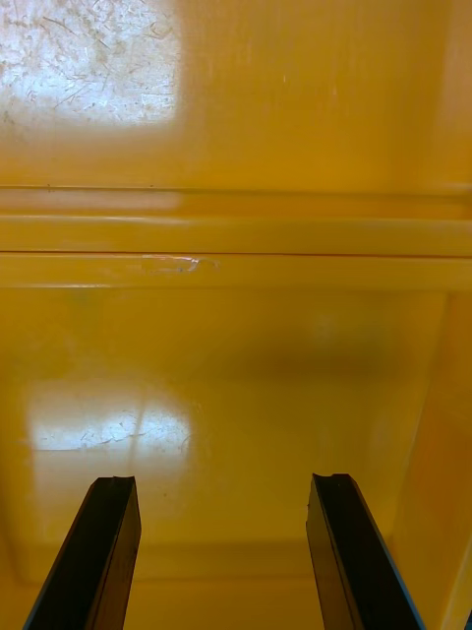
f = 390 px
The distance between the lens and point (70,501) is 28.0cm.
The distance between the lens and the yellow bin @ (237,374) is 24.8cm.
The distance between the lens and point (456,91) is 19.6cm.
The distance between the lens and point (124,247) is 15.5cm.
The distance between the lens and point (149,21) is 18.1cm.
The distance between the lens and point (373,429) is 26.8cm.
